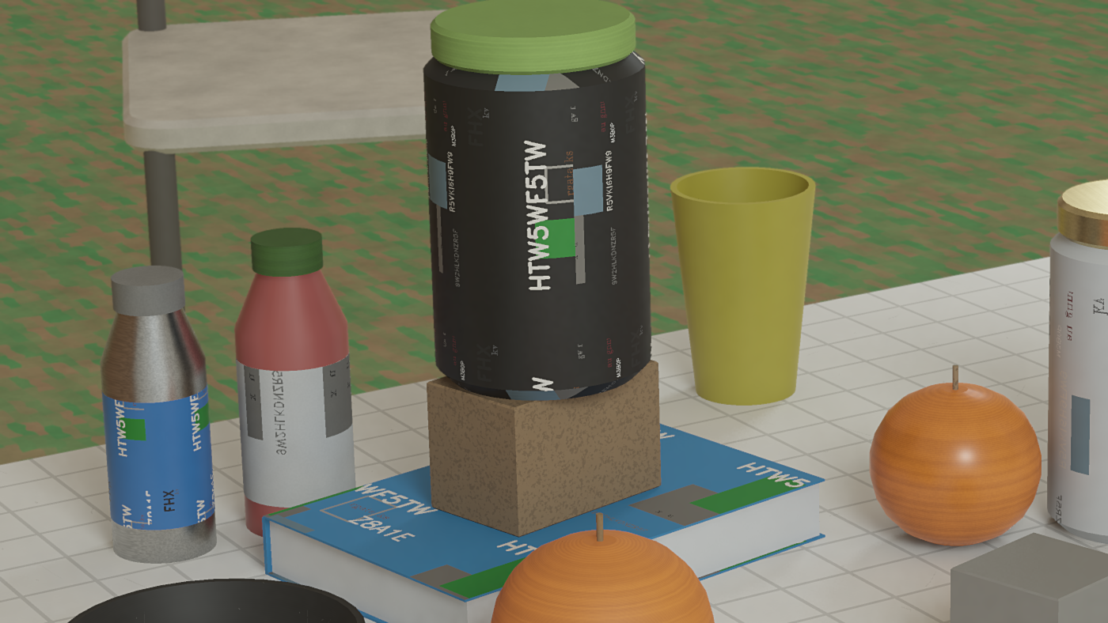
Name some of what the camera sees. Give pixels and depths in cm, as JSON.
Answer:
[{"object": "box", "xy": [541, 453], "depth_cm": 140.0}, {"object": "bottle", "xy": [157, 422], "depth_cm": 144.0}]

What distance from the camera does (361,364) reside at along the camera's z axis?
3897 millimetres

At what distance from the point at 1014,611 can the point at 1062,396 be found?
18.7cm

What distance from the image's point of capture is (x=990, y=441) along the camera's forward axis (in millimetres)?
1418

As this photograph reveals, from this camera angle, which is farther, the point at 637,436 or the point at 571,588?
the point at 637,436

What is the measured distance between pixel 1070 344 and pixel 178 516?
0.38 metres

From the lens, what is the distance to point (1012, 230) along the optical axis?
14.247ft

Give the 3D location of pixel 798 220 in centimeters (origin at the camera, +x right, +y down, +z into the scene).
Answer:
(11.3, -4.2, 161.0)

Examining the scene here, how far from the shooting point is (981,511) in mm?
1420

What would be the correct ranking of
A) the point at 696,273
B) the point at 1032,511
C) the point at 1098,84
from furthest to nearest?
1. the point at 1098,84
2. the point at 696,273
3. the point at 1032,511

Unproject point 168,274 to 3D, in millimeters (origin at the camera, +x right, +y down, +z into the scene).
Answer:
(-160, -15, 1445)

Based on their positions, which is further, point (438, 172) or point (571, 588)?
point (438, 172)

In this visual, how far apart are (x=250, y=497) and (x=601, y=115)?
0.25 meters

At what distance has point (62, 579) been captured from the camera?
1444 mm

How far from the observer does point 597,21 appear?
137.3cm

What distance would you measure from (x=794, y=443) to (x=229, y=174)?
320.3 centimetres

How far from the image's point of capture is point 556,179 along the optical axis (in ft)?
4.46

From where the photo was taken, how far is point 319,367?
1.46 m
